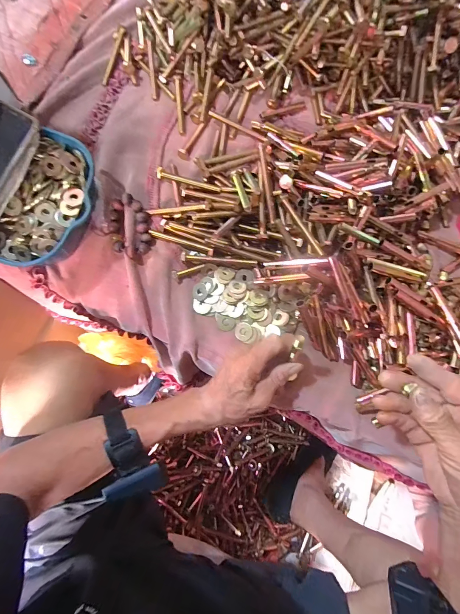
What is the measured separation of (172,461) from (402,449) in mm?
516

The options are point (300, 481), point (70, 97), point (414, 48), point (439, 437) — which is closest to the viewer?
point (439, 437)

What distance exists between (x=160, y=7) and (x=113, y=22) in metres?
0.091

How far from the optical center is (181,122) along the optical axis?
0.500 meters

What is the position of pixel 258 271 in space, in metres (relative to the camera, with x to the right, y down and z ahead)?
(0.039, -0.050, 0.432)

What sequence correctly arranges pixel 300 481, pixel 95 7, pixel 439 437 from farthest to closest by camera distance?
pixel 300 481
pixel 95 7
pixel 439 437

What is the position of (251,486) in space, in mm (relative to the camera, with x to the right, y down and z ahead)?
(50, 429, 741)

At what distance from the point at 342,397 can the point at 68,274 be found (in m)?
0.418

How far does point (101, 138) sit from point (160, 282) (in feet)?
0.847

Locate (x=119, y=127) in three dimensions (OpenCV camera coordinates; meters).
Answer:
(-0.178, -0.289, 0.498)

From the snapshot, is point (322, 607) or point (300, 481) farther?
point (300, 481)

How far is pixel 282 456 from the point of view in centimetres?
78.4

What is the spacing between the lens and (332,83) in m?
0.515

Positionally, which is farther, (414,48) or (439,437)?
(414,48)

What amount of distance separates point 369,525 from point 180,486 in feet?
1.609

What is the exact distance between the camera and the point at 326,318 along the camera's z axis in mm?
405

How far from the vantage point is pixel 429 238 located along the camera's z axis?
45.7cm

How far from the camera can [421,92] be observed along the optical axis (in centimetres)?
47.2

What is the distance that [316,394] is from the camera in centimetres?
41.5

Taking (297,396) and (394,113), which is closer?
(297,396)

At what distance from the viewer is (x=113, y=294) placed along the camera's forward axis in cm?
44.0

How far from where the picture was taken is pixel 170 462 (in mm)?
720

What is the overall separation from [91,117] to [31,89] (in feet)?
0.389
